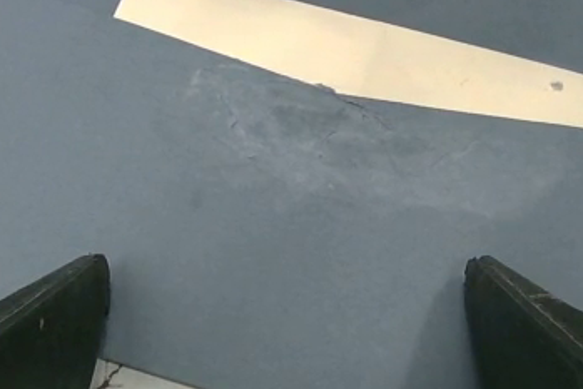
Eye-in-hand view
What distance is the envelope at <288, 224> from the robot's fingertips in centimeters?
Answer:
1.4
